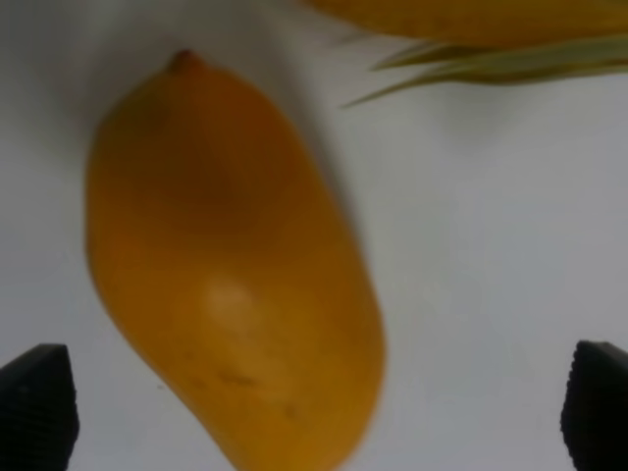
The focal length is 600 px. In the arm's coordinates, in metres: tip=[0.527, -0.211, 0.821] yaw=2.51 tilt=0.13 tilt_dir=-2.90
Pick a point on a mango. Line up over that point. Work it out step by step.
Mango: at (226, 265)
Spot straight below the gripper: (317, 340)
Gap right in the image ≈ -0.020 m
Gap up in the image ≈ 0.020 m
Image right, in the arm's axes = (cos(yaw), sin(yaw)) = (cos(2.51), sin(2.51)) = (-0.807, 0.590)
Image up, in the arm's axes = (-sin(yaw), cos(yaw)) = (-0.590, -0.807)
Move = gap right × image right + gap up × image up = -0.020 × (-0.807, 0.590) + 0.020 × (-0.590, -0.807) = (0.004, -0.028) m
Target = tip + move = (0.527, -0.211) + (0.004, -0.028) = (0.531, -0.239) m
Distance to move = √(0.004² + (-0.028)²) = 0.028 m
Lined up already (within 0.02 m)? 0.028 ≥ 0.02, so no
